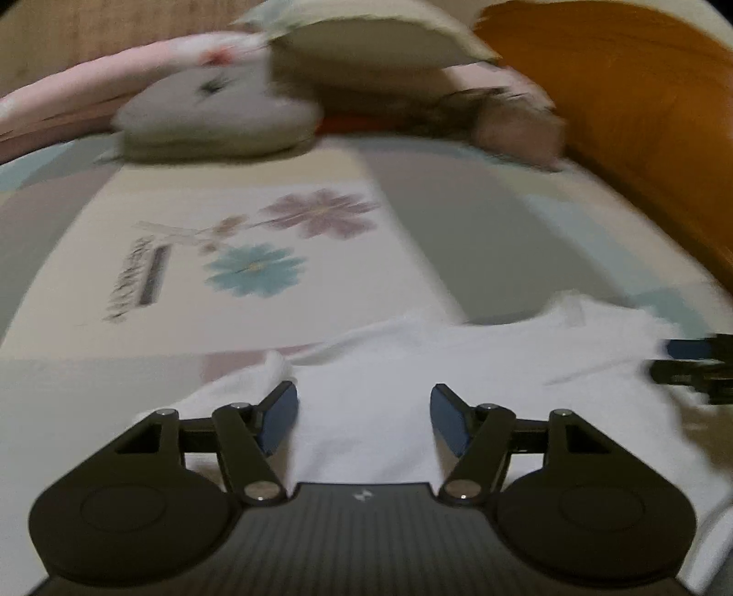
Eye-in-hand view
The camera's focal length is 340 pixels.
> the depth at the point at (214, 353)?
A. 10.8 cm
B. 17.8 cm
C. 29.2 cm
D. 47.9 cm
B. 17.8 cm
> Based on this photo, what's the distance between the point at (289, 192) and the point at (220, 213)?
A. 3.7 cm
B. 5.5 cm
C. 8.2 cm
C. 8.2 cm
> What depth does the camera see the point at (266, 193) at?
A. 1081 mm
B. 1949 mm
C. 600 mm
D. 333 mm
D. 333 mm
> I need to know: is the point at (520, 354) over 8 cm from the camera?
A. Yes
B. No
A. Yes
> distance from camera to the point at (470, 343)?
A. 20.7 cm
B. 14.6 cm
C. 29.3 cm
A. 20.7 cm
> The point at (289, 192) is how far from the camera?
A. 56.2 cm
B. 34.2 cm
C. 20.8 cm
B. 34.2 cm
